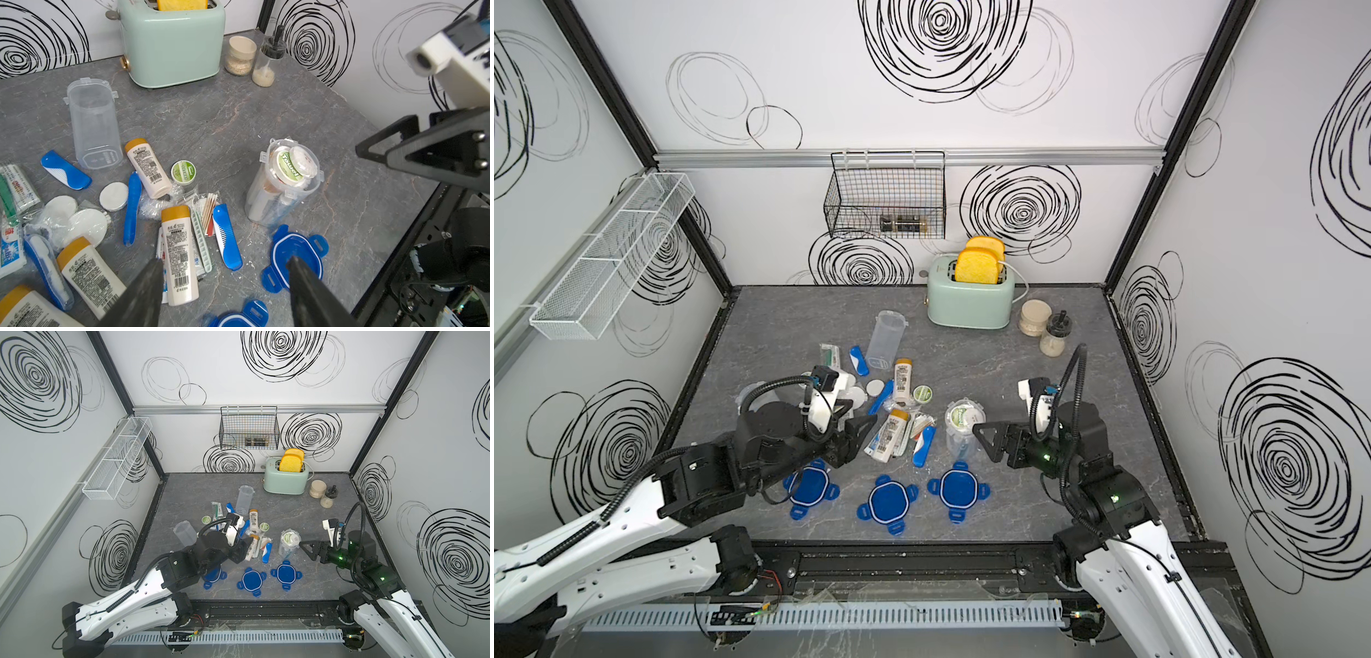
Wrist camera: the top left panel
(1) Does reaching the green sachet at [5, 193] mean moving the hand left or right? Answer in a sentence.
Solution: For alignment with the green sachet at [5, 193], the direction of travel is left.
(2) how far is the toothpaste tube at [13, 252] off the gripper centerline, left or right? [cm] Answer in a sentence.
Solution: Measured left/right from the fingertips, the toothpaste tube at [13, 252] sits 26.8 cm left.
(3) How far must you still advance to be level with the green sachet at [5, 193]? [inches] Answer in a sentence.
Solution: In the gripper's forward direction, the gap from the tips to the green sachet at [5, 193] measures 7.3 in.
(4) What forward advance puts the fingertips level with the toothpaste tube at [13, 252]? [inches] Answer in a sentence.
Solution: In the gripper's forward direction, the gap from the tips to the toothpaste tube at [13, 252] measures 4.9 in.
